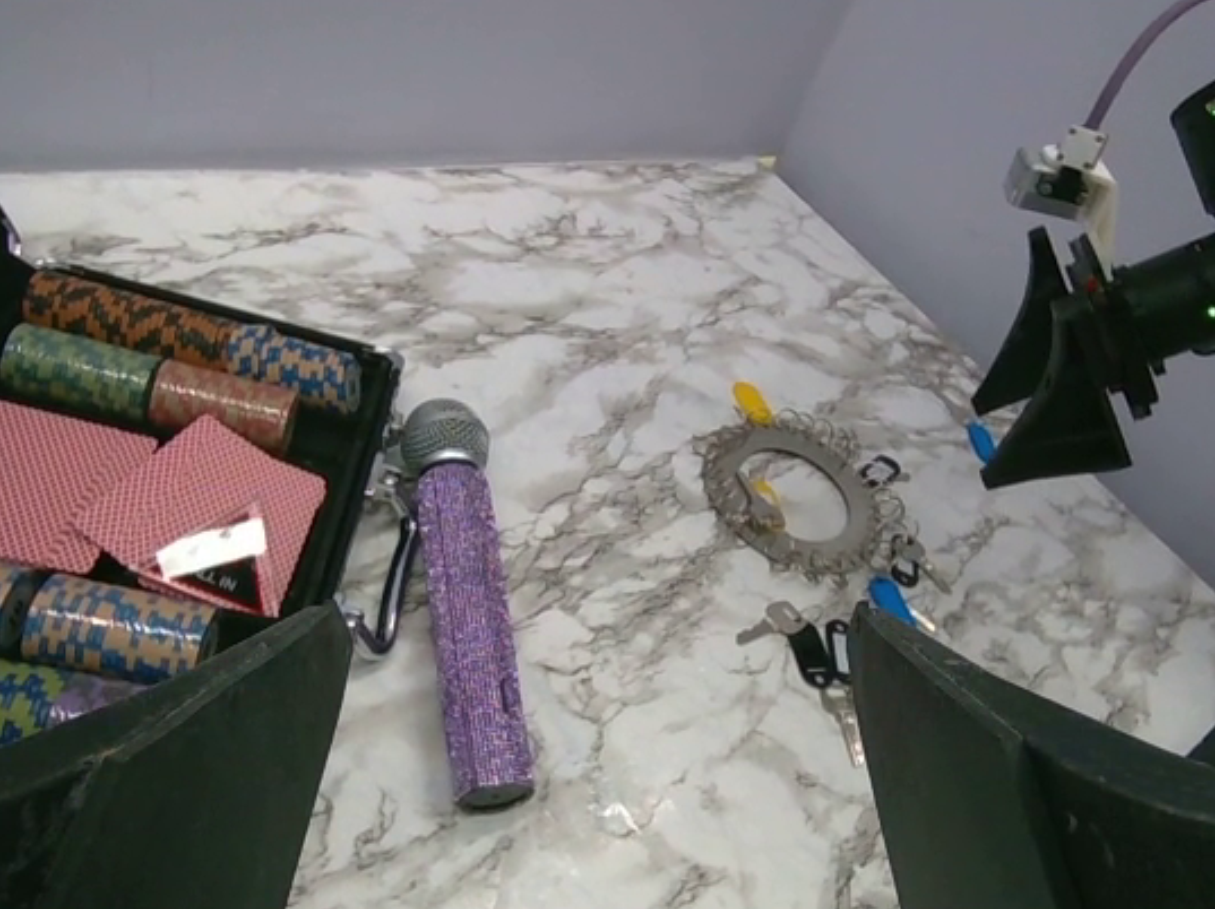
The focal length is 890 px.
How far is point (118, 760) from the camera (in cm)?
8.4
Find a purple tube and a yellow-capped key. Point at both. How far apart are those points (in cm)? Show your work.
Purple tube: pixel (487, 747), depth ≈ 39.7 cm
Yellow-capped key: pixel (754, 408), depth ≈ 68.5 cm
Gap across the image ≈ 24.6 cm
Depth gap = 68.5 - 39.7 = 28.8 cm
Straight-line distance = √(gap across the image² + depth gap²) = √(24.6² + 28.8²) = 37.9 cm
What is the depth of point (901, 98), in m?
0.898
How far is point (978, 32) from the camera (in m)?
0.824
